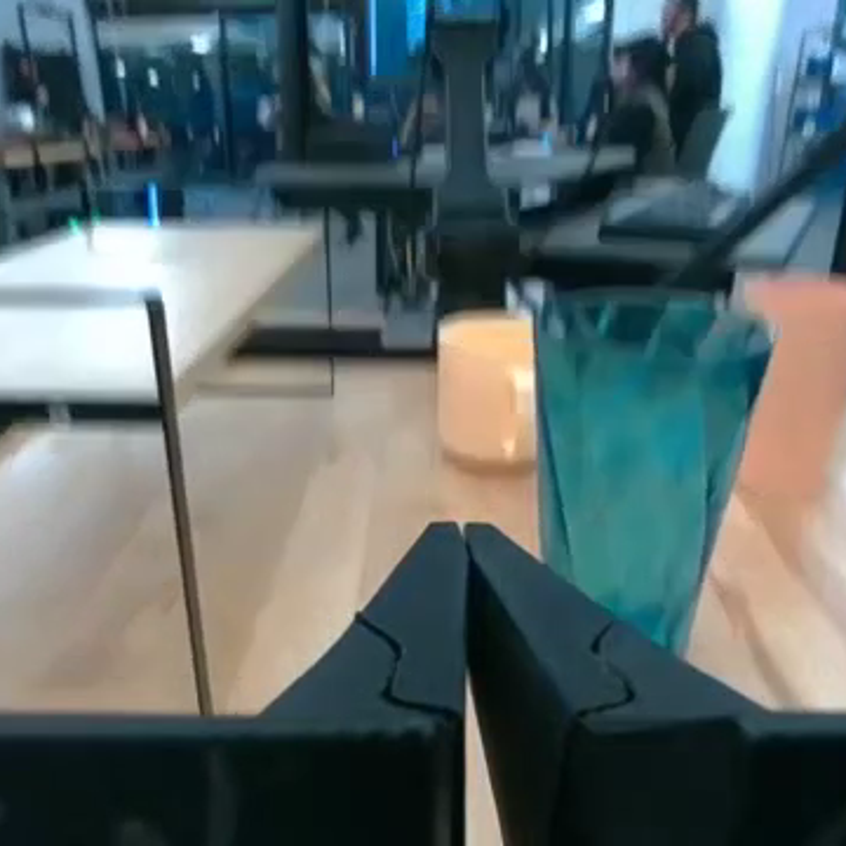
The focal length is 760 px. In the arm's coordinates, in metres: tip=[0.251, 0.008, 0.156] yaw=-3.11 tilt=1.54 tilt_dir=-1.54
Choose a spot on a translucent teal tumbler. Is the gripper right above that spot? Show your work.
Translucent teal tumbler: at (652, 360)
Spot straight below the gripper: below the picture
Gap right in the picture ~ 0.076 m
Gap up in the picture ~ 0.151 m
Picture right, in the arm's axes = (cos(yaw), sin(yaw)) = (cos(-3.11), sin(-3.11)) = (-1.000, -0.032)
Picture up, in the arm's axes = (-sin(yaw), cos(yaw)) = (0.032, -1.000)
Move = gap right * picture right + gap up * picture up = 0.076 * (-1.000, -0.032) + 0.151 * (0.032, -1.000) = (-0.071, -0.153) m
Target = tip + move = (0.251, 0.008) + (-0.071, -0.153) = (0.180, -0.145) m
Length of the move = sqrt((-0.071)**2 + (-0.153)**2) = 0.169 m
Lined up (within 0.02 m)? 0.169 >= 0.02, so no
